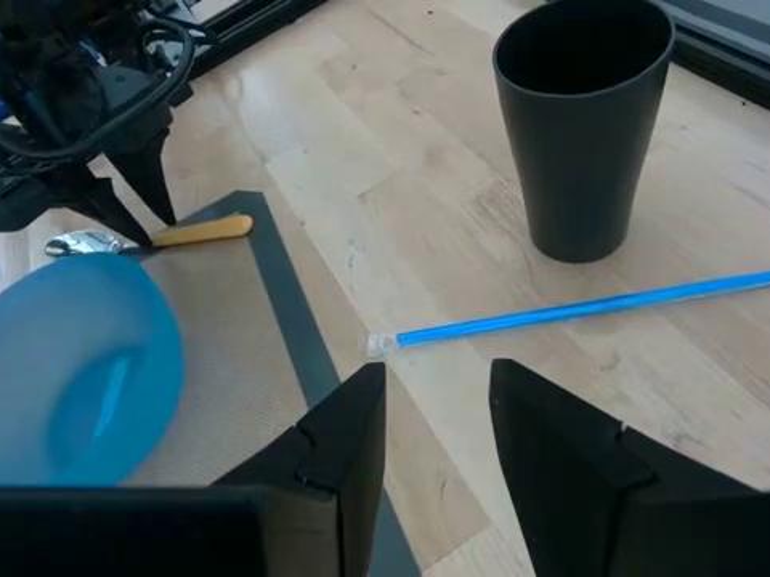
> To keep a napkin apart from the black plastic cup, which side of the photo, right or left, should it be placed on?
left
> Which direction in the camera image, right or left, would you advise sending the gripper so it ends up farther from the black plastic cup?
left
